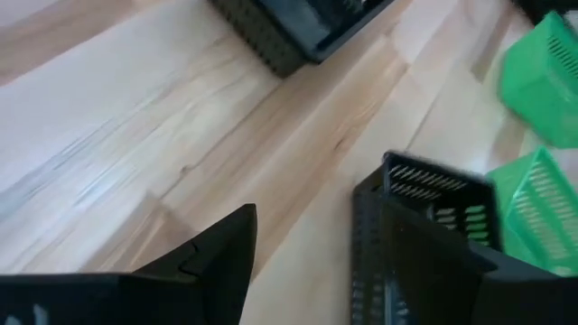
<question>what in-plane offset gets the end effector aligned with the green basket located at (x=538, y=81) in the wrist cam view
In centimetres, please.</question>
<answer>right 27, up 3</answer>
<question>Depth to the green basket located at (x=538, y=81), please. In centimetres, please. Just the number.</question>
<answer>33</answer>
